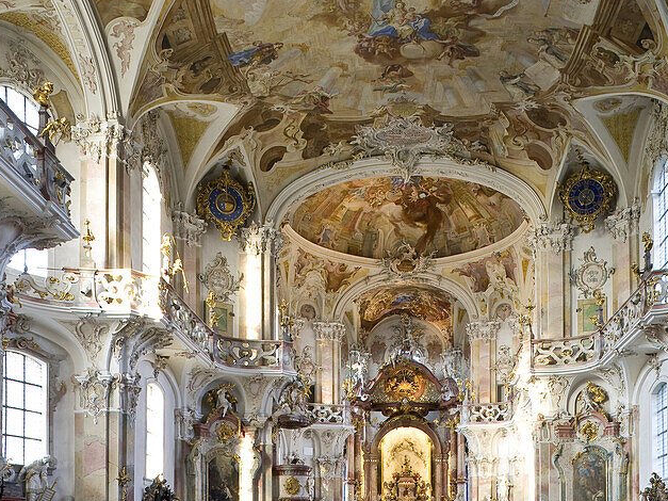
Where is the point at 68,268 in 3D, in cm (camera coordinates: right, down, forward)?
(-581, 39, 2436)

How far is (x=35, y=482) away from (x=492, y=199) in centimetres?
2233

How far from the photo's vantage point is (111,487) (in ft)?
81.7

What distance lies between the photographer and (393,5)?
26.7m

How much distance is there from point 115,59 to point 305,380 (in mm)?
20857

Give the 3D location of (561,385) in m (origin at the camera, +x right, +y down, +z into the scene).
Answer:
(7.07, 4.18, 33.62)

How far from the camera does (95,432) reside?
81.8ft

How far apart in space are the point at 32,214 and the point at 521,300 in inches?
1034

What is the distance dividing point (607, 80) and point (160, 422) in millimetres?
15039

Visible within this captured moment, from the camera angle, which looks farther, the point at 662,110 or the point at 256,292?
the point at 256,292

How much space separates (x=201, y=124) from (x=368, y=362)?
71.3 feet

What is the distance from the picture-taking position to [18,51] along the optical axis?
25.0 meters

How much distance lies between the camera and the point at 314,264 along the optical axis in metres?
44.0

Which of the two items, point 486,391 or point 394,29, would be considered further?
point 486,391

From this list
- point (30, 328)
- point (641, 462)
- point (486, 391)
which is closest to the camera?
point (30, 328)

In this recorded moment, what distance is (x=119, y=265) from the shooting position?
25.6 meters

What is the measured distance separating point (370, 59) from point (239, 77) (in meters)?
3.56

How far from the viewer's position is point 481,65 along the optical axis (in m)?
29.6

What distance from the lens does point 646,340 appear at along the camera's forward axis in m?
26.8

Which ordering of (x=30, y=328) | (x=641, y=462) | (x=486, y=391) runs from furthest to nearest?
(x=486, y=391), (x=641, y=462), (x=30, y=328)

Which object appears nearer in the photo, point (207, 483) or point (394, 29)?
point (394, 29)

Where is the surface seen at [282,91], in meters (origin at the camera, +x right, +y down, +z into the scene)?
(-1.41, -4.43, 30.63)

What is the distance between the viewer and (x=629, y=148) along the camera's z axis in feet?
100
